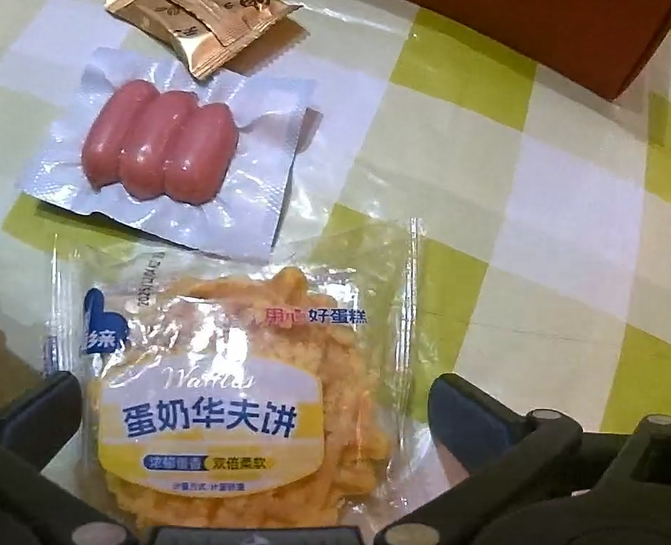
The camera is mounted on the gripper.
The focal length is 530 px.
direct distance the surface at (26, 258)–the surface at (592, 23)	0.222 meters
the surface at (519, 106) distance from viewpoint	0.189 meters
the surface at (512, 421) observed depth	0.095 meters
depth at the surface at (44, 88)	0.182 meters
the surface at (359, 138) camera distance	0.180 meters
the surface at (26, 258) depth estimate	0.161 meters
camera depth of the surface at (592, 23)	0.166 meters
